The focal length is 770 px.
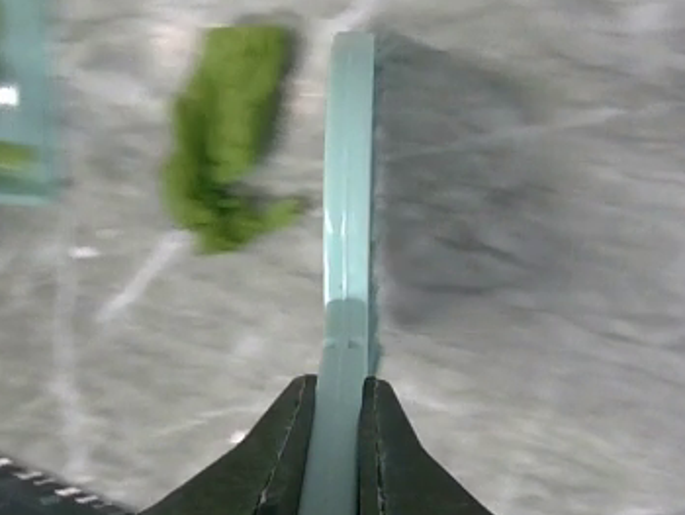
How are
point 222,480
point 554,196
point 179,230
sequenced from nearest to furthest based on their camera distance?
point 222,480 < point 554,196 < point 179,230

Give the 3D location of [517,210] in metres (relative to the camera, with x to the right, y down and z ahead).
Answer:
(0.062, -0.016, 0.273)

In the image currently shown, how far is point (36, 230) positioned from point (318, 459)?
0.255 meters

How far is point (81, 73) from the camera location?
29.1 centimetres

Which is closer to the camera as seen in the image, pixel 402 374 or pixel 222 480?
pixel 222 480

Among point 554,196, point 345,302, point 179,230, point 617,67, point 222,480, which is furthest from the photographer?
point 179,230

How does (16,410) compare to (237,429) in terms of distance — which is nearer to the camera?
(237,429)

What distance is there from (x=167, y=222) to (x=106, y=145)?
3.7cm

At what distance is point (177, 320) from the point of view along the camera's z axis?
1.073 ft

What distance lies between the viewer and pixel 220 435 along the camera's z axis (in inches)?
13.73

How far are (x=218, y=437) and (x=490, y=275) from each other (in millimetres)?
149

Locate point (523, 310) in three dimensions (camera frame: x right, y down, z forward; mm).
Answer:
(68, 20, 288)

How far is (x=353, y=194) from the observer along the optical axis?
0.162m

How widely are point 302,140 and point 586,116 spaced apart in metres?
0.099

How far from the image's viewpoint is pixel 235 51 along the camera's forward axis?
0.877ft

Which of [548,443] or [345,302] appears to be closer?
[345,302]

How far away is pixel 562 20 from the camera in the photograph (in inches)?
9.62

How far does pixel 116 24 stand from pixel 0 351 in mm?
168

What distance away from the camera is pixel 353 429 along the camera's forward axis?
11.1 centimetres

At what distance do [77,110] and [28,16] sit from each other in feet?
0.119

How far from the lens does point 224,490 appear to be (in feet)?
0.282

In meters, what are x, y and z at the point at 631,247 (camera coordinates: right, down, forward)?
(0.102, -0.003, 0.268)

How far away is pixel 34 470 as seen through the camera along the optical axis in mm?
387
